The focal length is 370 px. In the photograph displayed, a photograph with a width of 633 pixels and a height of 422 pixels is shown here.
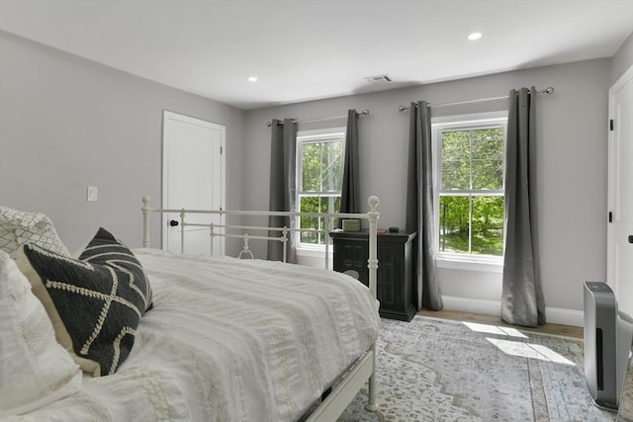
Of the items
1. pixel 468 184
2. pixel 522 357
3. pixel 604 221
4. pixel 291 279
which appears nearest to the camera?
pixel 291 279

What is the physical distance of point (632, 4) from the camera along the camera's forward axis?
2301 mm

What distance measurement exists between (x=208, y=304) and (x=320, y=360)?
1.48 feet

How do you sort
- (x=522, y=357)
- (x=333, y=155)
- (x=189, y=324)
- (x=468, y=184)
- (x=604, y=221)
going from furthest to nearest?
(x=333, y=155) → (x=468, y=184) → (x=604, y=221) → (x=522, y=357) → (x=189, y=324)

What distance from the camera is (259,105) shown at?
473cm

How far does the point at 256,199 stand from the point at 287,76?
1808 mm

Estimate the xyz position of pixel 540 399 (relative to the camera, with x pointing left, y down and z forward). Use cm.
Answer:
(-128, 108, 209)

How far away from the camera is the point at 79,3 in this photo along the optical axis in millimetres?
2301

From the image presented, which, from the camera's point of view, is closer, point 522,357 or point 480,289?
point 522,357

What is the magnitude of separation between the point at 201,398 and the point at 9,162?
9.31 feet

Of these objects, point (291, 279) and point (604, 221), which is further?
point (604, 221)

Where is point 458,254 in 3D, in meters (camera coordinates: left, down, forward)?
(-1.49, 0.46, 3.84)

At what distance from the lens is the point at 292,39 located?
281 centimetres

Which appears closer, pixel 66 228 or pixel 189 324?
pixel 189 324

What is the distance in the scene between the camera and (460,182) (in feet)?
12.5

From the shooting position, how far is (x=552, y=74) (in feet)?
11.0

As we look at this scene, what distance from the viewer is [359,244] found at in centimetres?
371

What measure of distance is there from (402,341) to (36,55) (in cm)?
365

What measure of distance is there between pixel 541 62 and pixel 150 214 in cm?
398

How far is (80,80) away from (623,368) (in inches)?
170

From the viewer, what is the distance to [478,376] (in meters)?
2.37

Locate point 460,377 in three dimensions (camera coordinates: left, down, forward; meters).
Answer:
(-0.93, 1.07, 2.36)

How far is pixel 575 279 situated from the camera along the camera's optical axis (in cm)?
330
